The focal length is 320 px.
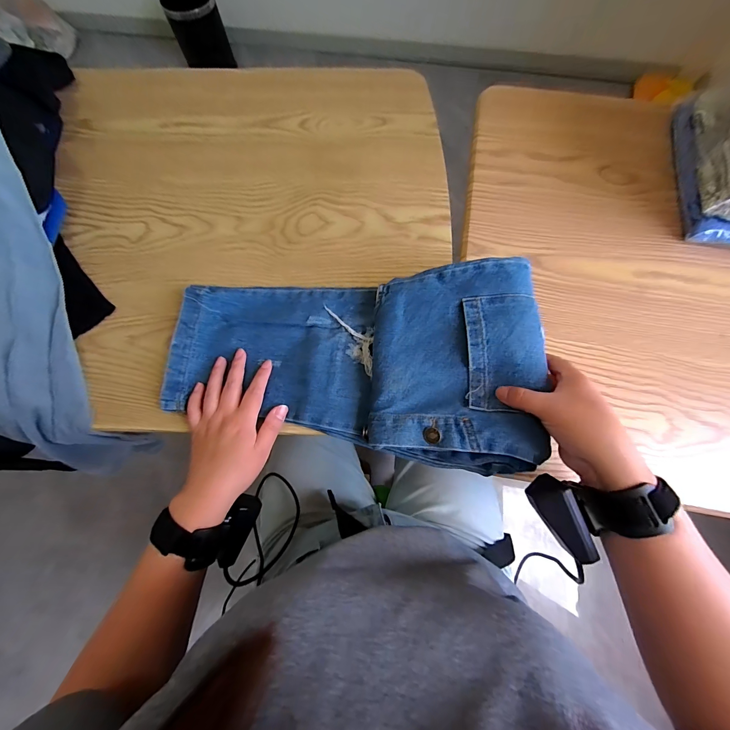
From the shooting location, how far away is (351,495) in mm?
550

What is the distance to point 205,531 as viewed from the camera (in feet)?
0.97

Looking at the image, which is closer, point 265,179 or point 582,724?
point 582,724

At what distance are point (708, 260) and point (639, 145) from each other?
20.2 centimetres

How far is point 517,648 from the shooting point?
19.0 cm

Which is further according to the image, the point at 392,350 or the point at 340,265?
the point at 340,265

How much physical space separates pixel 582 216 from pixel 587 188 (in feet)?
0.16

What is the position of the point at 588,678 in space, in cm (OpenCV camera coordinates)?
(12.8, 18.0, 18.3)

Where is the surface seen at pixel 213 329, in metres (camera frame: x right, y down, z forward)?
(-0.187, -0.043, 0.393)

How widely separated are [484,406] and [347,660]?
0.23 meters

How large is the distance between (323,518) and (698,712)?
41.0 centimetres

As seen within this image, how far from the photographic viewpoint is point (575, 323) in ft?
1.28

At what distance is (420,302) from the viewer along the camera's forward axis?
0.35 meters

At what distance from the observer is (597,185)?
17.98 inches

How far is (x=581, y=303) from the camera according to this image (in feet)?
1.31

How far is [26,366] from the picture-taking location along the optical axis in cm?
36.0

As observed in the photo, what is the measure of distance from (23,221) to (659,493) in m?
0.70

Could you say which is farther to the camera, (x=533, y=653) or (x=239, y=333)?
(x=239, y=333)

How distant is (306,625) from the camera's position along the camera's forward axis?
19.5 centimetres

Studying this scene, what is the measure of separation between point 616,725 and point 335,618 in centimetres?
15.7

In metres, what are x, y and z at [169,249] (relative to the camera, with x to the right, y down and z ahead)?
(-0.265, -0.157, 0.432)

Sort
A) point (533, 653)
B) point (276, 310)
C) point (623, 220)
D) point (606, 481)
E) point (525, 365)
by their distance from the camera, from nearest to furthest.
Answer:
point (533, 653), point (606, 481), point (525, 365), point (276, 310), point (623, 220)

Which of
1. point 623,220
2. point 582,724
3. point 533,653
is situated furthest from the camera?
point 623,220
